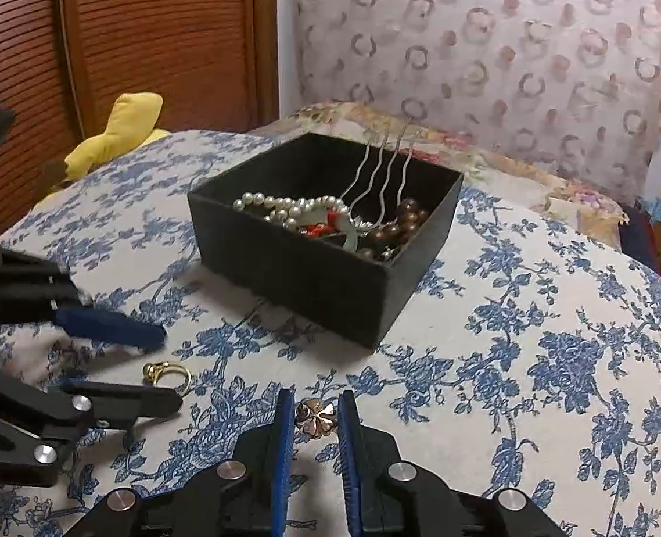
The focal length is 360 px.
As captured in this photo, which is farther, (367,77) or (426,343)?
(367,77)

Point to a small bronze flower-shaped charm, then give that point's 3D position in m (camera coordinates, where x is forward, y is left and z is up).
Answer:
(315, 419), at (0.120, 0.005, -0.054)

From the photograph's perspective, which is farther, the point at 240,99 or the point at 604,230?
the point at 240,99

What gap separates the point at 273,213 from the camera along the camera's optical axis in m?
0.238

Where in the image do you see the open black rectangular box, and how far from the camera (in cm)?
(318,282), 17.4 cm

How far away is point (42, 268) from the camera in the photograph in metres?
0.143

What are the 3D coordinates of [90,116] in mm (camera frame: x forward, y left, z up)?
(714, 605, 417)

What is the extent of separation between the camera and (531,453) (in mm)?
135

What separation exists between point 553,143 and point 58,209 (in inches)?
83.77

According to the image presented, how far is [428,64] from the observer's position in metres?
1.735

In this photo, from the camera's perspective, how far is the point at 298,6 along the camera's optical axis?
1809 millimetres

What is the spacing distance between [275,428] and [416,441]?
0.081 metres

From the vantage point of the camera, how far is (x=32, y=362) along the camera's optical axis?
16.1cm

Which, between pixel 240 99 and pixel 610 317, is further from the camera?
pixel 240 99

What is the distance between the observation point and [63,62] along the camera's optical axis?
1.929ft

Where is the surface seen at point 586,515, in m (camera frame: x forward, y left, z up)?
(0.106, -0.125, -0.110)

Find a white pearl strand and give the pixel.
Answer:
[283, 208]

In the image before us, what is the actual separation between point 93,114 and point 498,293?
974 mm

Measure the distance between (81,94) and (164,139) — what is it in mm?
498

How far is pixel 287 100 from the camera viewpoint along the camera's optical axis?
219.8 centimetres
